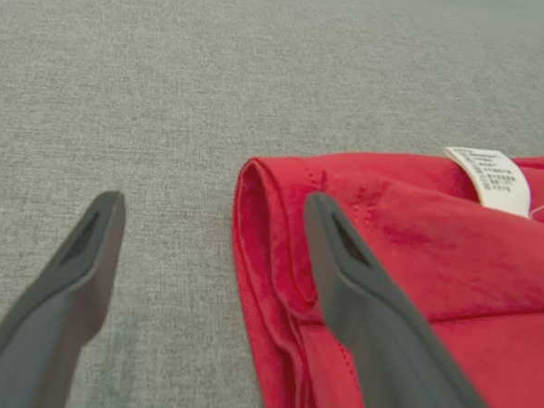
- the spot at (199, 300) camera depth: 5.6 inches
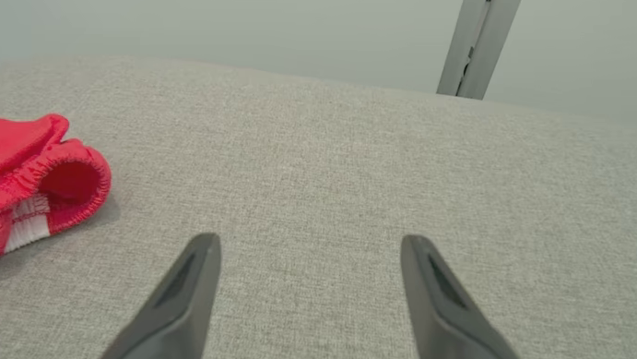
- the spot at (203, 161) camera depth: 10.7 inches
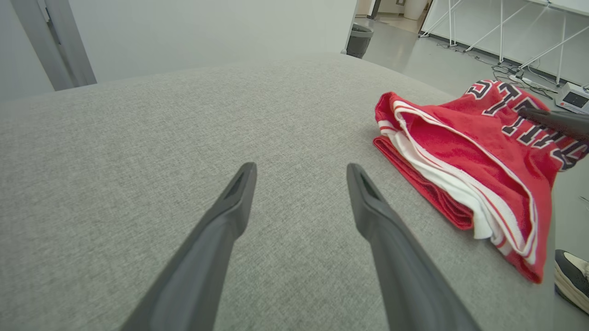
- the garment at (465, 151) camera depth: 8.3 inches
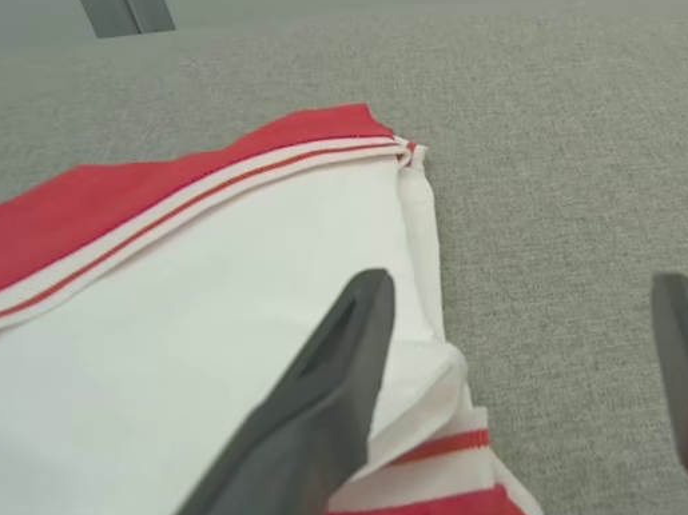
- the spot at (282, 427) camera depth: 3.1 inches
